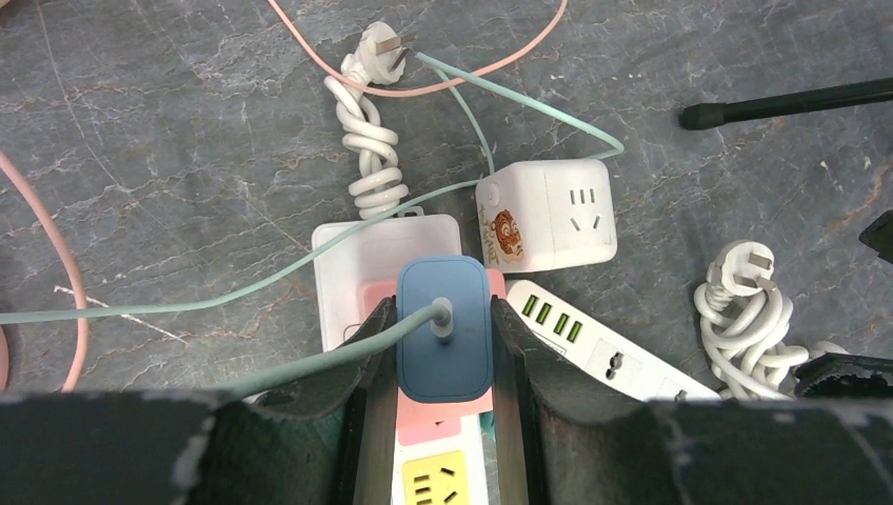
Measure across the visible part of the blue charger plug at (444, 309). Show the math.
Real size ≈ 4.1 cm
Edges: (444, 257), (444, 402)
Size in the image = 402 - 257 = 145 px
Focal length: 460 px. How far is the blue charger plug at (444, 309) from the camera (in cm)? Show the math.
Depth = focal length · real size / size in the image = 460 · 4.1 / 145 = 13.0 cm
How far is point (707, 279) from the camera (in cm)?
32.7
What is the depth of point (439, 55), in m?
0.28
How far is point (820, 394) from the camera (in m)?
0.09
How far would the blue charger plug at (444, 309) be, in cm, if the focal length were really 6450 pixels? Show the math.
Depth = focal length · real size / size in the image = 6450 · 4.1 / 145 = 182.4 cm
